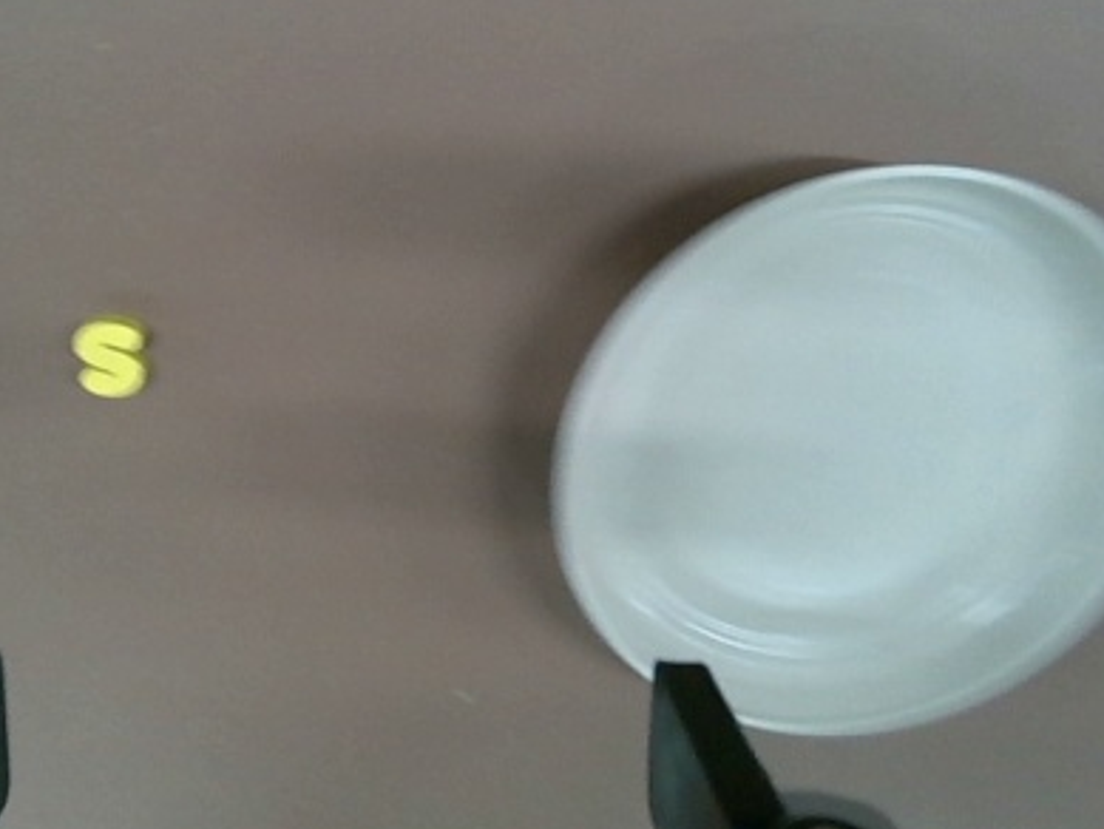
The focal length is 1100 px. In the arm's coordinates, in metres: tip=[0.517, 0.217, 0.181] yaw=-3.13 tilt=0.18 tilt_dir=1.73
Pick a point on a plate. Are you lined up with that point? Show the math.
Plate: at (872, 449)
Spot straight below the gripper: (353, 303)
Gap right in the image: about 0.169 m
Gap up in the image: about -0.052 m
Image right, in the arm's axes = (cos(yaw), sin(yaw)) = (cos(-3.13), sin(-3.13)) = (-1.000, -0.012)
Image up, in the arm's axes = (-sin(yaw), cos(yaw)) = (0.012, -1.000)
Move = gap right * image right + gap up * image up = 0.169 * (-1.000, -0.012) + (-0.052) * (0.012, -1.000) = (-0.170, 0.050) m
New position = tip + move = (0.517, 0.217) + (-0.170, 0.050) = (0.347, 0.267) m
Length of the move = sqrt((-0.170)^2 + 0.050^2) = 0.177 m
Lined up (within 0.02 m)? 0.177 >= 0.02, so no
